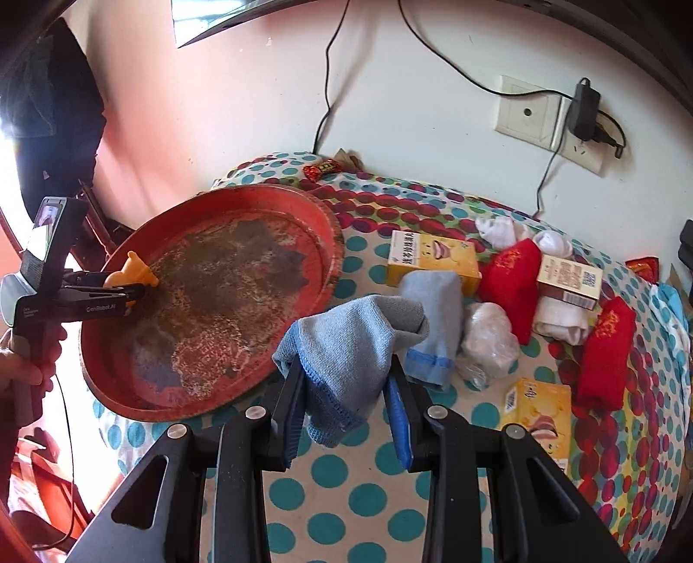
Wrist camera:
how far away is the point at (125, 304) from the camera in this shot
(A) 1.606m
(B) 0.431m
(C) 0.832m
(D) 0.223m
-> D
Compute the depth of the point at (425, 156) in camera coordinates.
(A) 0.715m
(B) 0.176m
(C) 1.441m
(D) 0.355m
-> D
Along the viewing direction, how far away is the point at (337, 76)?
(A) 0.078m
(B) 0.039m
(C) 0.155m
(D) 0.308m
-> D
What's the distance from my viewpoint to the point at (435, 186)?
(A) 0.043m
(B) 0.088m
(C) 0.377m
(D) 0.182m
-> C
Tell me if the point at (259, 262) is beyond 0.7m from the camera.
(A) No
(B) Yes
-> A
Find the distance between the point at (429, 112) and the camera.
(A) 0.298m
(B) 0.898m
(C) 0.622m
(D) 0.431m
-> A
